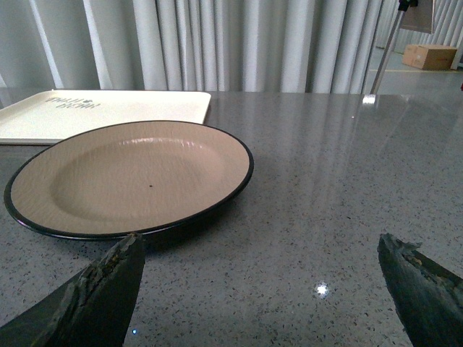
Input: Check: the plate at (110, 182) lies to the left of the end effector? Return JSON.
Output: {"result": true}
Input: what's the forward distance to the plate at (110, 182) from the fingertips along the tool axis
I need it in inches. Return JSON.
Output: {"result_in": 7.1}
